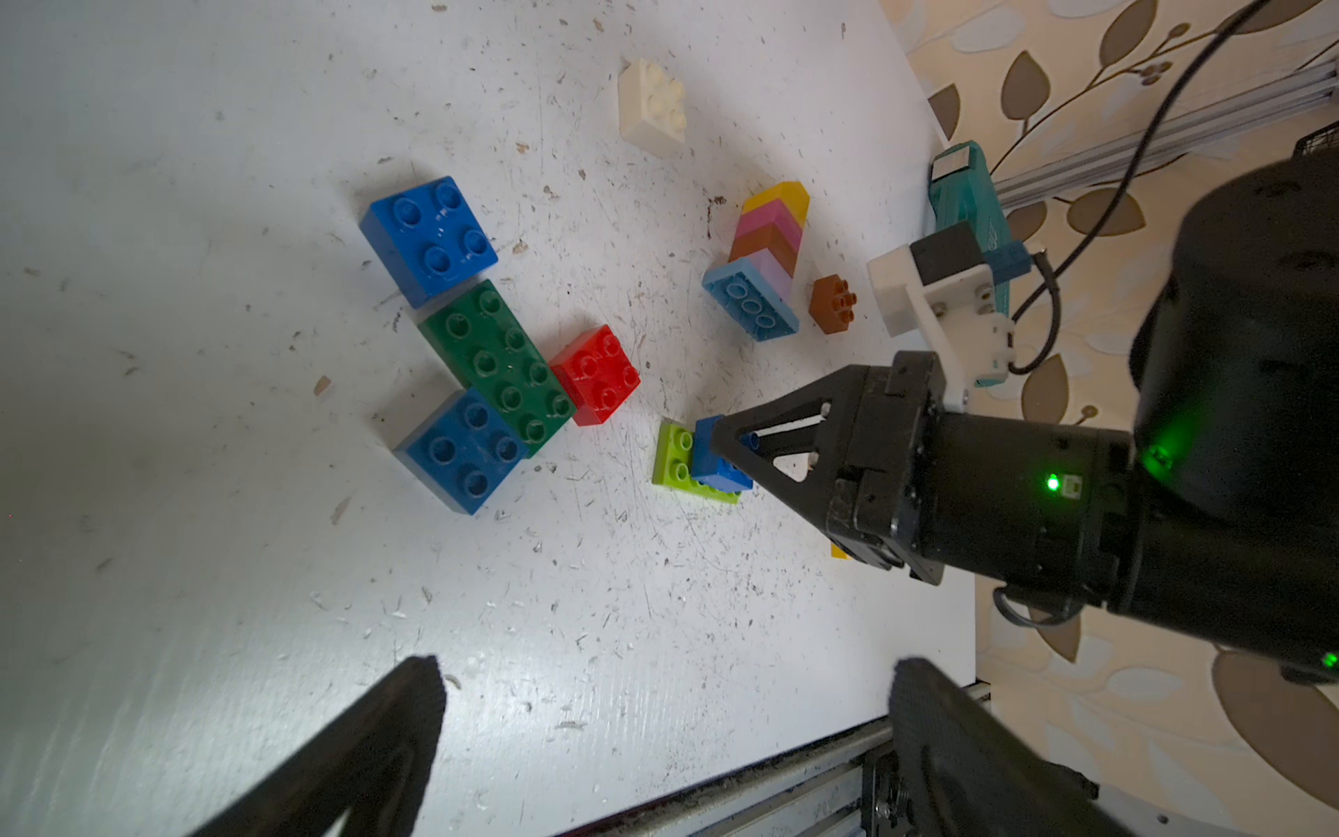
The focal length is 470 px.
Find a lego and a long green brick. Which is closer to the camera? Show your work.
Lego: at (420, 228), depth ≈ 16.1 cm
Long green brick: at (676, 437), depth ≈ 25.2 cm
Compare the depths: 16.1 < 25.2
Answer: lego
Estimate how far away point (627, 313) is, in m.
0.246
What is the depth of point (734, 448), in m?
0.226
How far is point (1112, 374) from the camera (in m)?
0.650
